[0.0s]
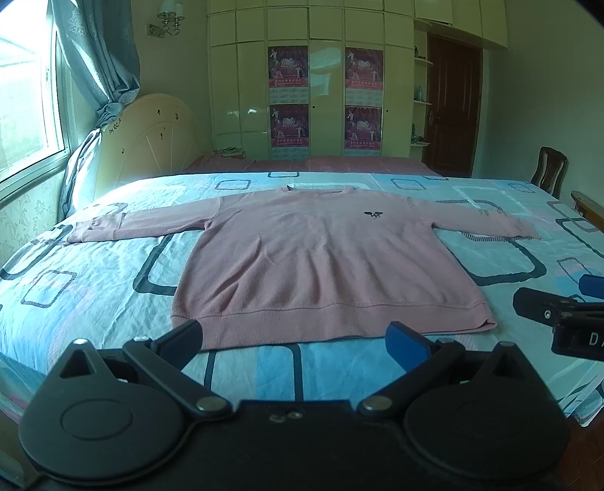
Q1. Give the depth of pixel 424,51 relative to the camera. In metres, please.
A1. 2.33 m

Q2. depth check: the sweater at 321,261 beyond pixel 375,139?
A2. no

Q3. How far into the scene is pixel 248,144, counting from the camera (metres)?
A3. 2.72 m

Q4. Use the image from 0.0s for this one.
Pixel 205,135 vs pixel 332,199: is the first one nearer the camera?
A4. no

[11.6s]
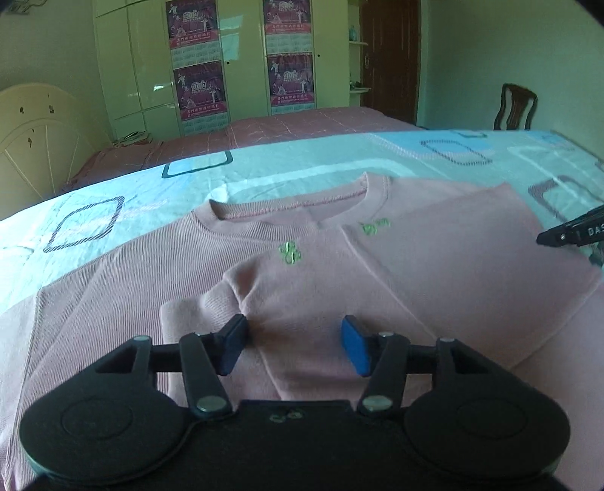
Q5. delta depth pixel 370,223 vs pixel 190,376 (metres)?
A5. 0.16 m

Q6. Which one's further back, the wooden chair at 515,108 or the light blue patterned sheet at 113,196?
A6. the wooden chair

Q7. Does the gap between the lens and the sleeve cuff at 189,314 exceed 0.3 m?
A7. no

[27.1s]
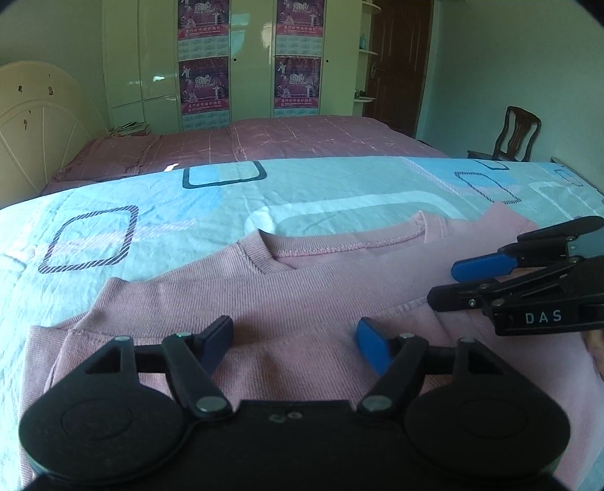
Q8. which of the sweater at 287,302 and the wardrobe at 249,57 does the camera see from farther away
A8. the wardrobe

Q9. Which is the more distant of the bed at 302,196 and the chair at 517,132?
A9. the chair

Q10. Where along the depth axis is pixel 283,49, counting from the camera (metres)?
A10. 1.76 m

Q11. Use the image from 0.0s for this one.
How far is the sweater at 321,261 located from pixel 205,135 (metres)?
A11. 2.41 m

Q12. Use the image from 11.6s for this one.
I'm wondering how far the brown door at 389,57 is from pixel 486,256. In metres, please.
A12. 3.25 m

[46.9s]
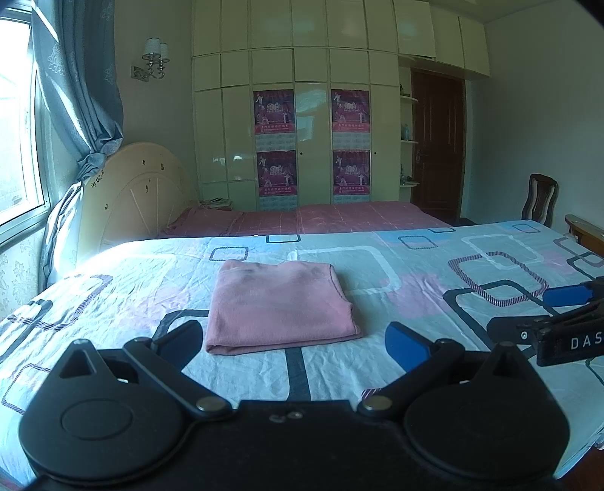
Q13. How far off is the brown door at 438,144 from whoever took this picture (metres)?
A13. 3.04 m

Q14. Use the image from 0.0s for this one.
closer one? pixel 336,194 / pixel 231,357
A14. pixel 231,357

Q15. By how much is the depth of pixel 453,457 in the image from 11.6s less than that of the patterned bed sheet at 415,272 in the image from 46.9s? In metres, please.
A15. 0.59 m

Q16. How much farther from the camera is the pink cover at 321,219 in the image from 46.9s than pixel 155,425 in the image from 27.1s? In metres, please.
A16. 1.79 m

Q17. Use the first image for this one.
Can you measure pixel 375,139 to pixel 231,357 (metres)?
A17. 2.86 m

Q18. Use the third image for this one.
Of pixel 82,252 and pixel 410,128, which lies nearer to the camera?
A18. pixel 82,252

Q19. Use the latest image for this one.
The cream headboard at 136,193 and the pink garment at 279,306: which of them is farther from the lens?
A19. the cream headboard

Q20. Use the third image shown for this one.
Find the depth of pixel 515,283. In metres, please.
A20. 0.12 m

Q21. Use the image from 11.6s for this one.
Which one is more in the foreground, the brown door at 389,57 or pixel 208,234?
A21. pixel 208,234

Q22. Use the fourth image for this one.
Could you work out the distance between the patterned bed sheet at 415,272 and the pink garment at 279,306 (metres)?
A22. 0.35 m

